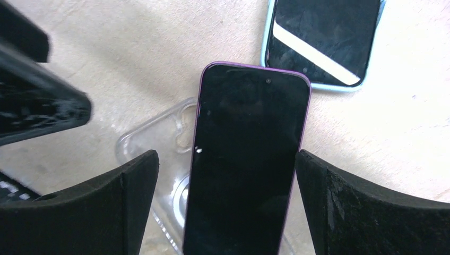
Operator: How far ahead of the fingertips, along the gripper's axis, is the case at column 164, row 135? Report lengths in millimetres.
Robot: ~23 mm
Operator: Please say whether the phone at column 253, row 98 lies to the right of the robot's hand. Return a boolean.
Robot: true
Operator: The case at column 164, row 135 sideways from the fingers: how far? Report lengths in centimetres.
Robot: left 4.6 cm
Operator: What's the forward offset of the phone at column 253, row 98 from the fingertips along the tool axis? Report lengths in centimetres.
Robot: ~2.4 cm
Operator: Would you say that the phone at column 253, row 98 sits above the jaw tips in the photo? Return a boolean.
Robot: true
